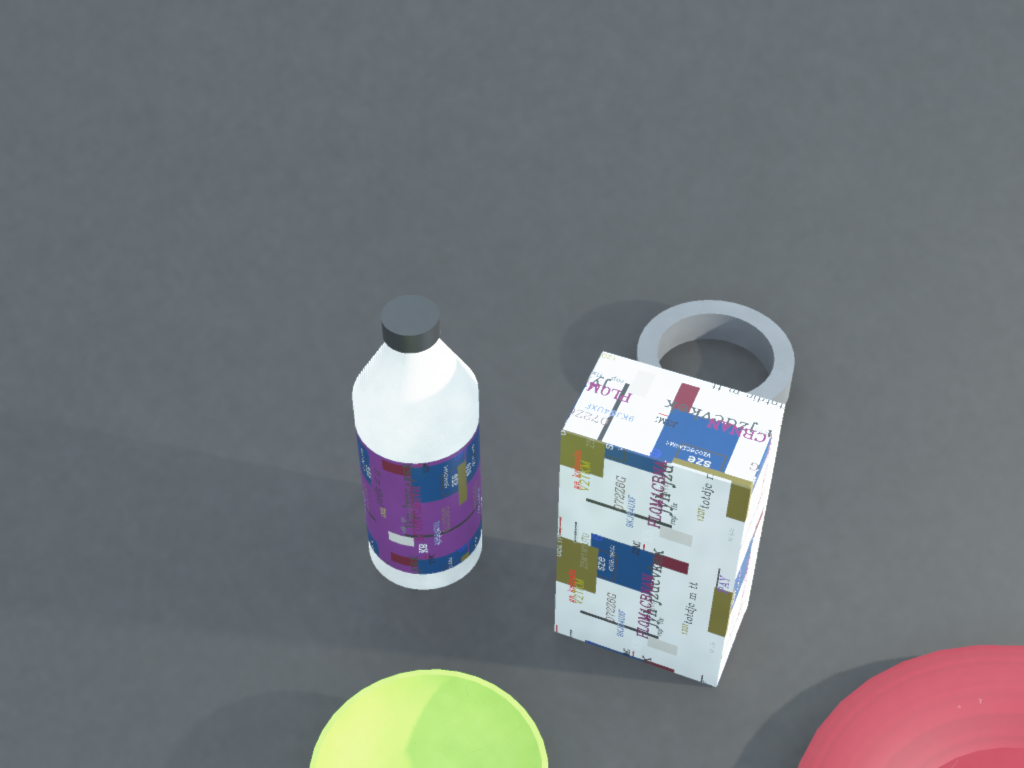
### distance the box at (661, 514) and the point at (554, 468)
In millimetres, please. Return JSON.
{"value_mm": 203}

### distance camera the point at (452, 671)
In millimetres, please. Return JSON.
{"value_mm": 835}

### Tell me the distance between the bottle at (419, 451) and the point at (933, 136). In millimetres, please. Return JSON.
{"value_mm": 583}

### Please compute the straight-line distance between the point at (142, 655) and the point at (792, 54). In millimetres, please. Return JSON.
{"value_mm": 730}

